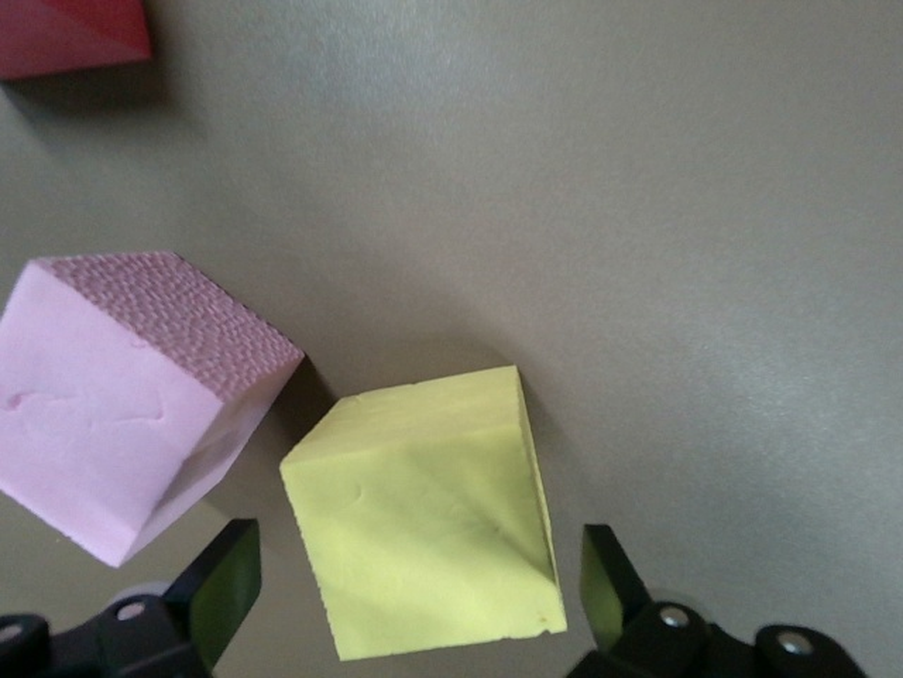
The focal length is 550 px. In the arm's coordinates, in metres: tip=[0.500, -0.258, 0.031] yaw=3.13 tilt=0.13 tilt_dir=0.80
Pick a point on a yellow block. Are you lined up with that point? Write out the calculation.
Yellow block: at (422, 517)
Going straight down, the gripper lands at: (421, 551)
Error right in the picture ≈ 0.005 m
Error up in the picture ≈ 0.022 m
Picture right, in the arm's axes = (cos(yaw), sin(yaw)) = (cos(3.13), sin(3.13)) = (-1.000, 0.012)
Picture up, in the arm's axes = (-sin(yaw), cos(yaw)) = (-0.012, -1.000)
Move = error right × picture right + error up × picture up = 0.005 × (-1.000, 0.012) + 0.022 × (-0.012, -1.000) = (-0.005, -0.022) m
Goal = tip + move = (0.500, -0.258) + (-0.005, -0.022) = (0.495, -0.280) m
Length of the move = √((-0.005)² + (-0.022)²) = 0.023 m
Lined up (within 0.02 m)? 0.023 ≥ 0.02, so no
